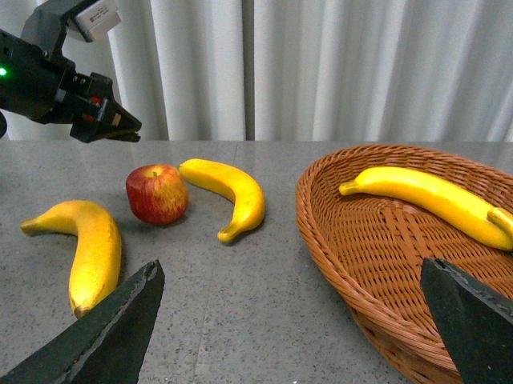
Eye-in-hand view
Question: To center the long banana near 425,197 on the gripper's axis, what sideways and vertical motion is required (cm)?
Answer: right: 19.1 centimeters, down: 12.0 centimeters

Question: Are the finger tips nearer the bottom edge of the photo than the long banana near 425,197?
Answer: yes

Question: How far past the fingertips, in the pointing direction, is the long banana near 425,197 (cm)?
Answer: roughly 25.1 centimeters

